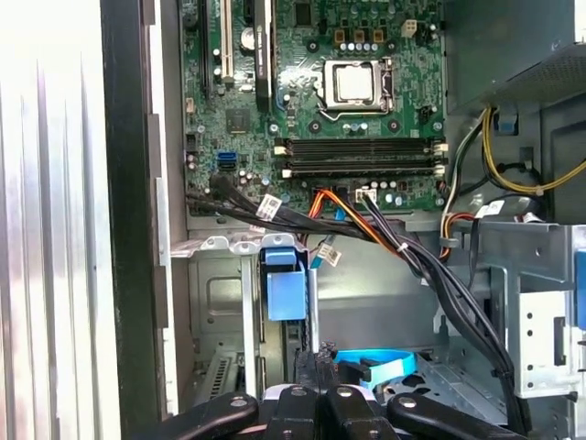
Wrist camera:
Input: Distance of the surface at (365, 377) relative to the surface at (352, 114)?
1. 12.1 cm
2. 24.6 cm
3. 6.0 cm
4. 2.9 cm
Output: 2
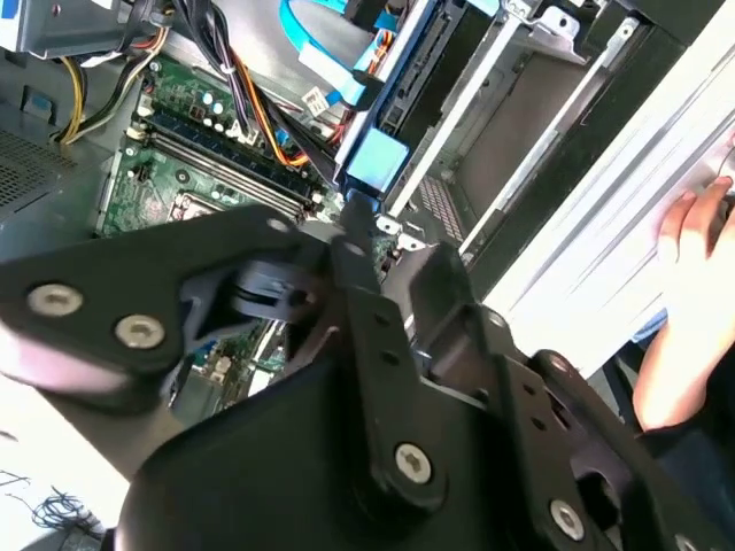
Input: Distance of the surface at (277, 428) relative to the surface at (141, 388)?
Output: 2.0 cm
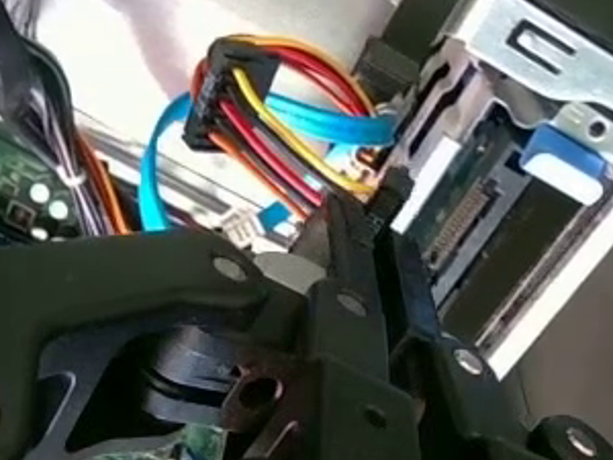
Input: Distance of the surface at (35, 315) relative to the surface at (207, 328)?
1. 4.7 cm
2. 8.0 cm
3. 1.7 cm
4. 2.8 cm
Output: 4
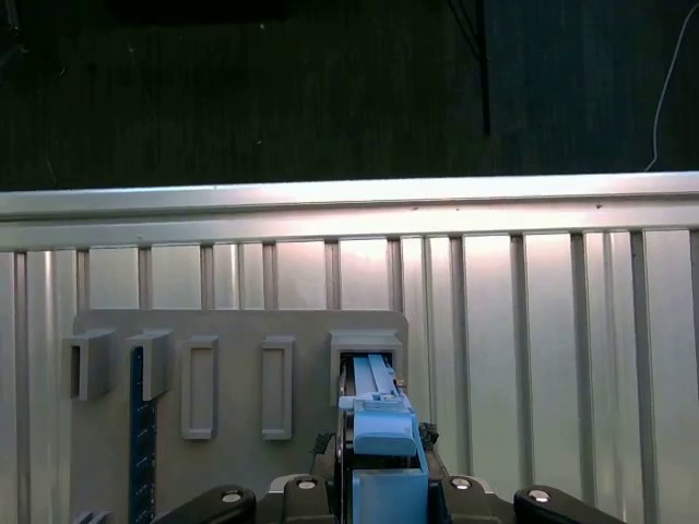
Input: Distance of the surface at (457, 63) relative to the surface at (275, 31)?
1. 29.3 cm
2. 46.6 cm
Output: 2
